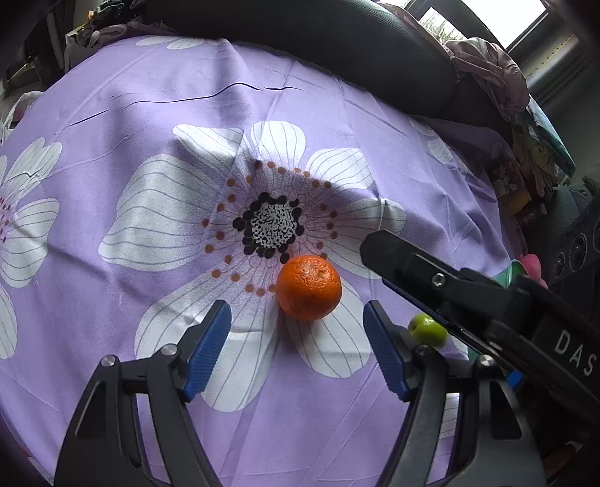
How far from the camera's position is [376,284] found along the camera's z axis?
192 mm

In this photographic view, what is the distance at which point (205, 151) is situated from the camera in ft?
0.47

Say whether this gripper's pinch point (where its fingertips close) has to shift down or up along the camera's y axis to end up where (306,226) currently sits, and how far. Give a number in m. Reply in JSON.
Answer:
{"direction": "up", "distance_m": 0.049}

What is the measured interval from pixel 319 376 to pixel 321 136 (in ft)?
0.74

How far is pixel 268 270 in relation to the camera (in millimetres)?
159

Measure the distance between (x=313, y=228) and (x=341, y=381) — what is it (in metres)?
0.12

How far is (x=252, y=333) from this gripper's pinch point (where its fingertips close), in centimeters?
4.0

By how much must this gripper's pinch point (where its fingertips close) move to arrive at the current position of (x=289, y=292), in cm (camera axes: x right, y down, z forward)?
(-0.6, -0.7, 0.2)

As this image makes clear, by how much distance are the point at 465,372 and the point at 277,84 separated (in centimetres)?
34.6

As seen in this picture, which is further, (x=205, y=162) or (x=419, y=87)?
(x=419, y=87)

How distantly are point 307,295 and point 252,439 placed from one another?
0.10m

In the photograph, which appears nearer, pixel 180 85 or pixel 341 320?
pixel 341 320

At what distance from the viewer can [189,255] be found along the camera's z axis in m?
0.14

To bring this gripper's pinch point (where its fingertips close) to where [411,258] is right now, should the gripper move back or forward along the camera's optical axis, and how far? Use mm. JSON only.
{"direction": "back", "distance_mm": 47}

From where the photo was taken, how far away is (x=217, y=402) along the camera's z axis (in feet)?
0.36

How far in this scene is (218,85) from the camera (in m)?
0.21

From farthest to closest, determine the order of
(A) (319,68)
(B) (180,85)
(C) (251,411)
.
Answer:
(A) (319,68), (B) (180,85), (C) (251,411)

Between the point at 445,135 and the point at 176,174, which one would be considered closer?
the point at 176,174

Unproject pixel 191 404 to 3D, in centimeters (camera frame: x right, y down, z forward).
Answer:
(-6.5, 9.5, 10.1)

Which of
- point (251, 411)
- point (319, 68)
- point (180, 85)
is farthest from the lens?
point (319, 68)

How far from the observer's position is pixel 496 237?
30.8cm

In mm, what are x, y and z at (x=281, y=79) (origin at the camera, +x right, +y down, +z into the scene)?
(-27, -239, 269)

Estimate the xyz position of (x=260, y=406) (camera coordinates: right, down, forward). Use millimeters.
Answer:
(-25, 101, 118)

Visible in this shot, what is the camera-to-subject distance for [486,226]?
305mm

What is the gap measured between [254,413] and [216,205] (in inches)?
5.42

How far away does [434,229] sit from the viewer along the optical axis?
213 mm

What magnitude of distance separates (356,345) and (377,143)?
0.26m
